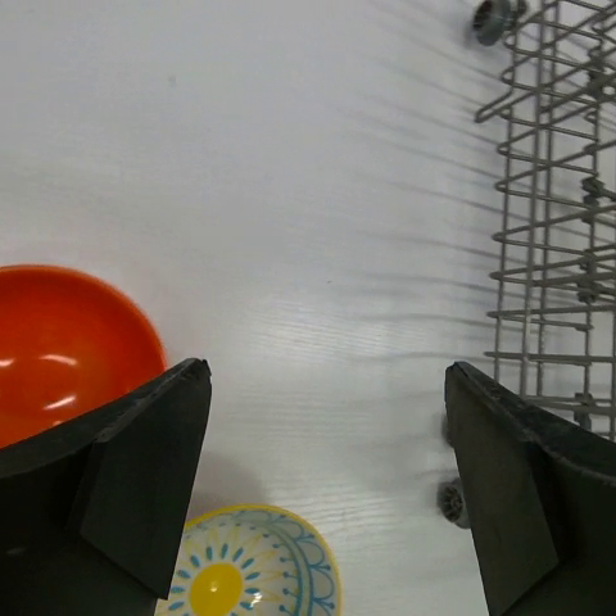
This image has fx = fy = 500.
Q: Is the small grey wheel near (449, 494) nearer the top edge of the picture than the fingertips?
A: No.
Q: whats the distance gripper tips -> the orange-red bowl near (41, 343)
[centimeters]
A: It measures 17.6 centimeters.
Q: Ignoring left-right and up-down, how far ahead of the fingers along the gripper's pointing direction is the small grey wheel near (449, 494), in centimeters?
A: 4.7 centimeters more.
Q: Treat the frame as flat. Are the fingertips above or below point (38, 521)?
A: The fingertips appear above point (38, 521) in the frame.
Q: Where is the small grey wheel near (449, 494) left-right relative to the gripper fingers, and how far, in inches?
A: Just about 3.1 inches to the right.
